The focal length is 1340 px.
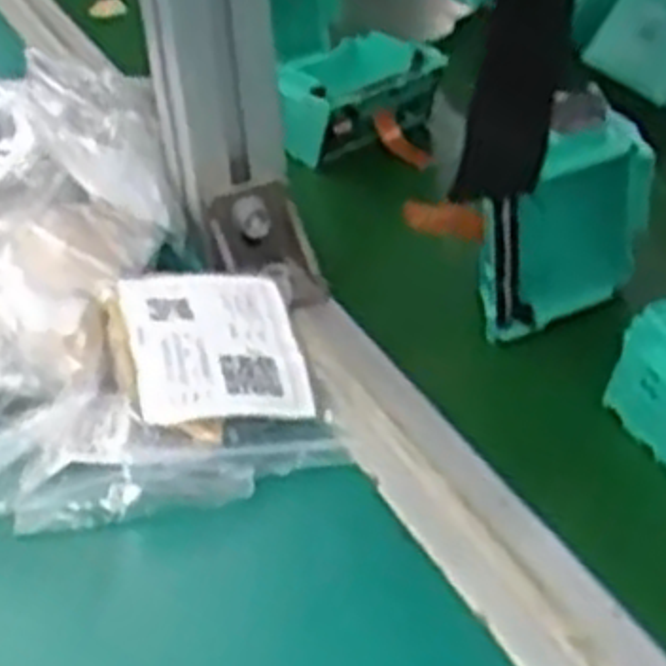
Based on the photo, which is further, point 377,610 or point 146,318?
point 146,318

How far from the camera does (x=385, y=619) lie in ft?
1.255

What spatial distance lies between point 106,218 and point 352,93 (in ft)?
0.534

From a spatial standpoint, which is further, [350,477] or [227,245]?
[227,245]

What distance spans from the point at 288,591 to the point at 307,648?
19 millimetres

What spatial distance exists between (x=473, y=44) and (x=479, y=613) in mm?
498

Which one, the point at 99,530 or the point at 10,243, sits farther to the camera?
the point at 10,243

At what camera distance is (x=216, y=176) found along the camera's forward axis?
0.541m

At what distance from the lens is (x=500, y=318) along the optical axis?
508 mm

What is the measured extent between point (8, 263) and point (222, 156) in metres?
0.096

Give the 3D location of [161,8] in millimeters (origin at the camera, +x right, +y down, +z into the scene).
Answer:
(-65, -122, 515)

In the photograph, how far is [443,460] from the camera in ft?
1.453

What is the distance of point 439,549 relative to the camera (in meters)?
0.404

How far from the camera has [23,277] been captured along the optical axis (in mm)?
507

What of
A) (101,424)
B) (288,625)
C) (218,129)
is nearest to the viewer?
(288,625)

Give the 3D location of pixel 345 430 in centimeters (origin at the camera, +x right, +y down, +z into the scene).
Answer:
(0.4, 3.4, 46.0)

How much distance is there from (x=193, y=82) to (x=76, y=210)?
68mm

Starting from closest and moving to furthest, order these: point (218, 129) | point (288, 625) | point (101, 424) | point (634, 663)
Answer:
point (634, 663)
point (288, 625)
point (101, 424)
point (218, 129)

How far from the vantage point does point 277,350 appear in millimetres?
469

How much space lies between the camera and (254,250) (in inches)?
21.54

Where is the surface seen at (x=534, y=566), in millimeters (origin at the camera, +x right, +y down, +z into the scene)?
(60, 70, 394)

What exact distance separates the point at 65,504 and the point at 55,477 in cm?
1.2

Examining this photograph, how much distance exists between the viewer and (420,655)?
37.3 cm
